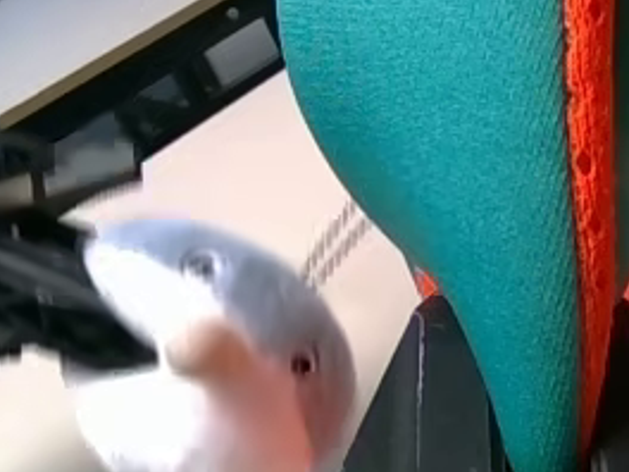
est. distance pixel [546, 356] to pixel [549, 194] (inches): 0.6
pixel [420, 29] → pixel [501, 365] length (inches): 1.3
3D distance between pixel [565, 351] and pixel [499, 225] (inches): 0.5
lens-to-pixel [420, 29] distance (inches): 3.3
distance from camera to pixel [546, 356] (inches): 3.3
